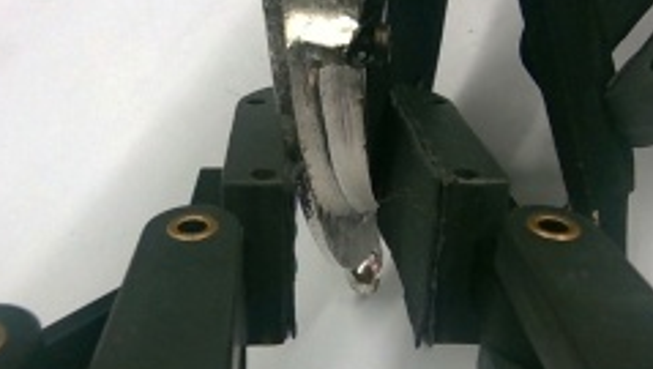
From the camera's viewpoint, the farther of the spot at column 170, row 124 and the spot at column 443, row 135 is the spot at column 170, row 124.
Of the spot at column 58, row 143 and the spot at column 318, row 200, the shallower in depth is the spot at column 318, row 200.
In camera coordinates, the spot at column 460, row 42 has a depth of 222 mm.
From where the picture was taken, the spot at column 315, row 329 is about 155 mm away.
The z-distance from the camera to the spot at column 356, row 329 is 155 mm.
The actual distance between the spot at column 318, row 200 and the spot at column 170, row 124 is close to 120 mm.
